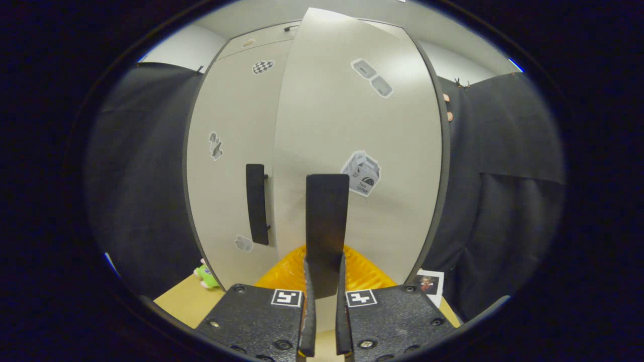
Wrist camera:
the spot at pixel (x=278, y=158) range from camera: 0.138 meters
the spot at pixel (x=320, y=189) camera depth: 0.104 meters
measured depth of the spot at pixel (x=322, y=106): 0.133 meters
the spot at pixel (x=213, y=268) distance to camera: 0.323 meters
